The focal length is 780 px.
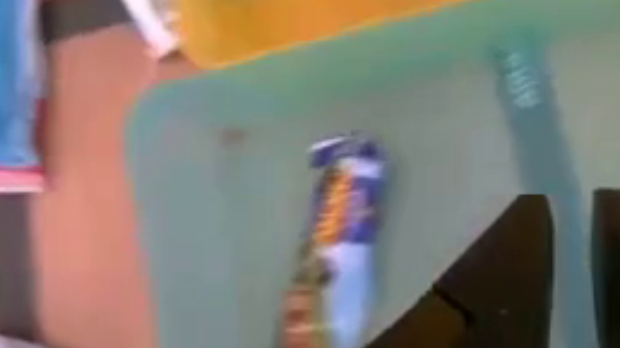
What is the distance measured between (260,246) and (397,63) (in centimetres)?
10.9

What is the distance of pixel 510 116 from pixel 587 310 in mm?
97

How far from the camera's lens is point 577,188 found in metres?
0.350

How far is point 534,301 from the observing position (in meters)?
0.072

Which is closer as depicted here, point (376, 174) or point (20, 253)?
point (376, 174)

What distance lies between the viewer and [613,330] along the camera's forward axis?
0.084m

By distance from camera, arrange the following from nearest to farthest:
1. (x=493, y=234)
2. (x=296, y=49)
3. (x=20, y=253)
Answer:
(x=493, y=234), (x=296, y=49), (x=20, y=253)

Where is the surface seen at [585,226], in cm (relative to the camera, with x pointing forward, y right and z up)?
(34.7, 12.7, -2.5)

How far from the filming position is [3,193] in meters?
0.440

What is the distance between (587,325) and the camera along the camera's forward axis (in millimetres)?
342

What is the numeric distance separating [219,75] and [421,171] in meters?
0.103

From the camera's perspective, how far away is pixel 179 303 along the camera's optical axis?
0.399 m

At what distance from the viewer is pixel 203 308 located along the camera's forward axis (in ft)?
1.300

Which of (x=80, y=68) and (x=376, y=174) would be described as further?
(x=80, y=68)

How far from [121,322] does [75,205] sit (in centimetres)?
6.5

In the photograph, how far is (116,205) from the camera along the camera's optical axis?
1.378 ft

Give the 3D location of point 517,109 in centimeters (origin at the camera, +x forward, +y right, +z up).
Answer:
(36.3, 10.0, 3.1)

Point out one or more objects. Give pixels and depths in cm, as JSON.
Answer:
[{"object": "silvery-brown bar", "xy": [328, 253], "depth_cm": 35.6}]
